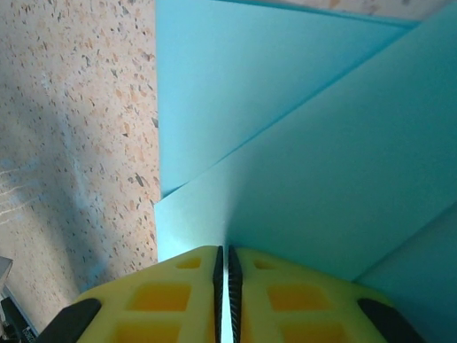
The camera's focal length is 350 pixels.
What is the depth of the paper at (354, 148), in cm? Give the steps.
True size ~ 2.8 cm
Opposite edges: (317, 94), (413, 234)
Apparent size = sqrt((413 - 317)**2 + (234 - 94)**2) = 170 px
Distance = focal length * true size / apparent size = 350 * 2.8 / 170 = 5.8 cm
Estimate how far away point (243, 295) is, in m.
0.064
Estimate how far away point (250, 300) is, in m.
0.062
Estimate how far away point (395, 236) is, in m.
0.059
